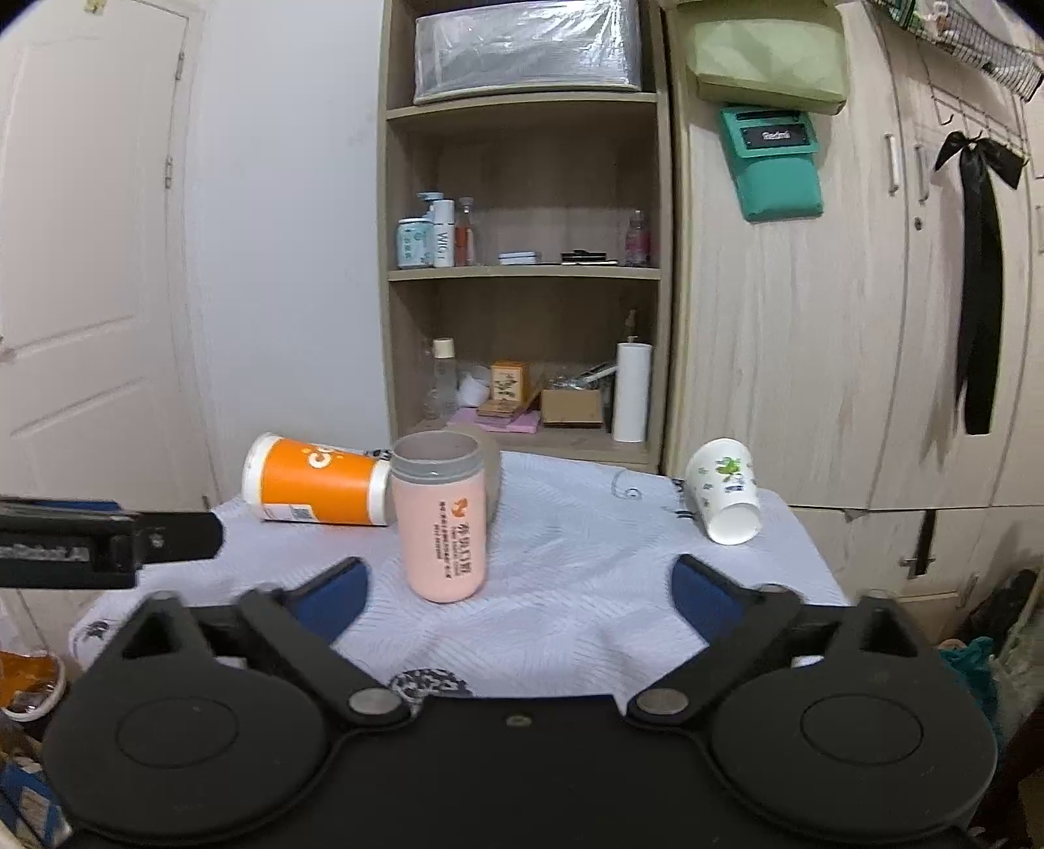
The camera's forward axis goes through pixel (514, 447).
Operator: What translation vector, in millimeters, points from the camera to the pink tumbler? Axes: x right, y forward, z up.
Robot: (-51, 290, -11)
